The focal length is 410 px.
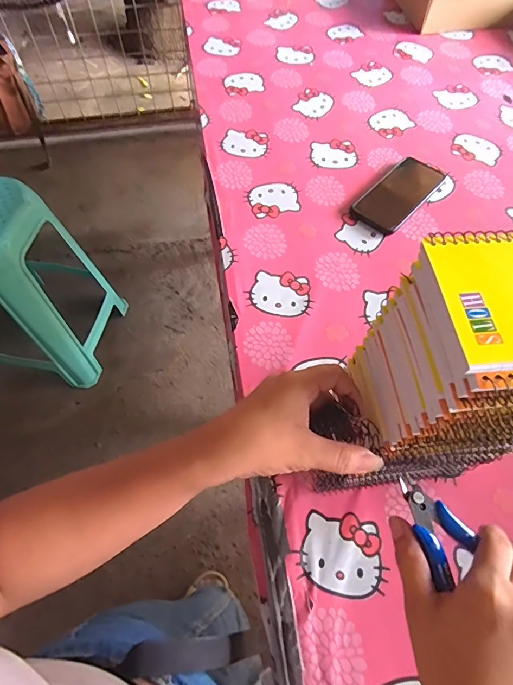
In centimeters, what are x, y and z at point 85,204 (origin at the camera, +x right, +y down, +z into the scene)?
(-60.4, -48.5, 145.2)

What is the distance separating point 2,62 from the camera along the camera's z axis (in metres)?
0.99

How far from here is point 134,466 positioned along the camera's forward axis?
0.939 ft

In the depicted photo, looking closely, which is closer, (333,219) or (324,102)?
(333,219)

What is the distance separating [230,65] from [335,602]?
3.066 feet

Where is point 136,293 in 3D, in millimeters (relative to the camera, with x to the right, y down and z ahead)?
(-459, -188, 1577)

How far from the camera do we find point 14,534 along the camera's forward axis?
279mm

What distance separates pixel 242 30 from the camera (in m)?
0.91

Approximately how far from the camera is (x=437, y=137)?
733mm

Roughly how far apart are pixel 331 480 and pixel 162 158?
4.091 feet

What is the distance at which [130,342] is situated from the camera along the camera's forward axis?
148.1 cm

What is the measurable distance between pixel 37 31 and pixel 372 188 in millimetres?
1036

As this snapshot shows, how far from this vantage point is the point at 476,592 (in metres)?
0.24

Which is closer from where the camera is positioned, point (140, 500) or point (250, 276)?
point (140, 500)

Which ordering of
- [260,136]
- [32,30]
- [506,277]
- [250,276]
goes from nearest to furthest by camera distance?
[506,277] < [250,276] < [260,136] < [32,30]

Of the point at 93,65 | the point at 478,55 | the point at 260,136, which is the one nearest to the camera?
the point at 260,136

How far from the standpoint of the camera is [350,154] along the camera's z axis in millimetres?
705

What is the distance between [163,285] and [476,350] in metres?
1.51

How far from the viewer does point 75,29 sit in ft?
3.58

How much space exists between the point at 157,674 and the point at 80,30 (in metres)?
1.39

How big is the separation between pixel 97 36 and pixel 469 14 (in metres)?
0.94

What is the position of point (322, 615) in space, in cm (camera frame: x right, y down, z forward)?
(6.2, 25.3, 38.2)

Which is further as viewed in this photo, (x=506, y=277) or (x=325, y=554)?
(x=325, y=554)
